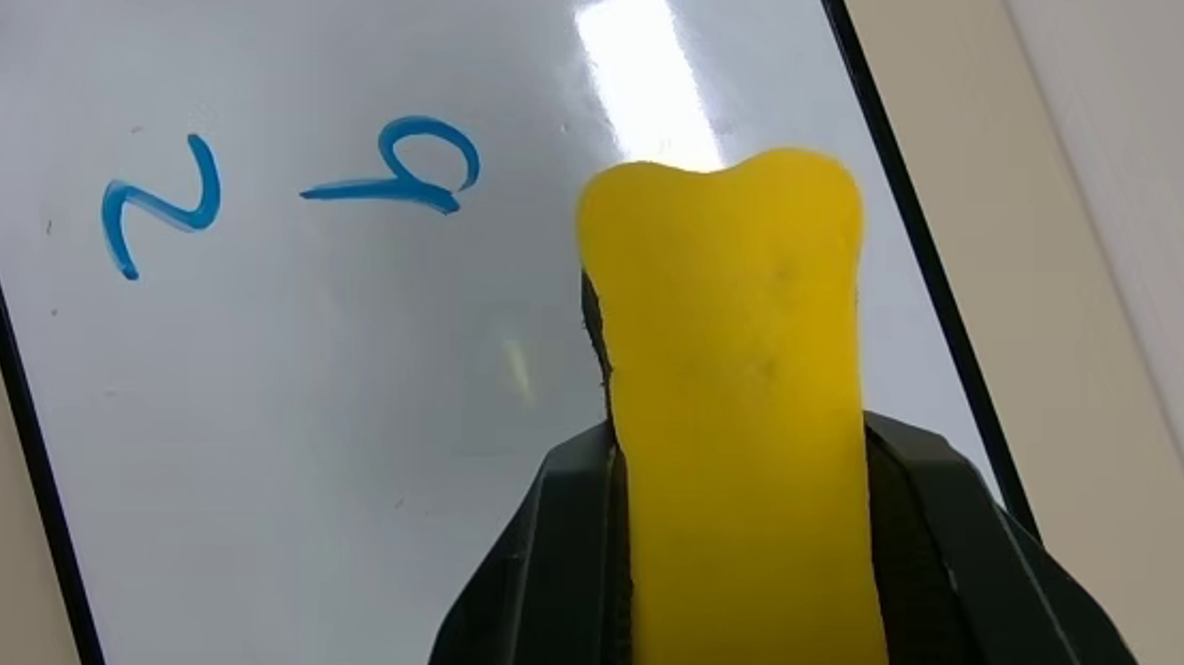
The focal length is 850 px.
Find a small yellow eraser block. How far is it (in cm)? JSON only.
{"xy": [721, 272], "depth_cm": 8.6}
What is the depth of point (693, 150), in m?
0.194
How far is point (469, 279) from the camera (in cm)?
19.1
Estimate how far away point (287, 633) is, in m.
0.188
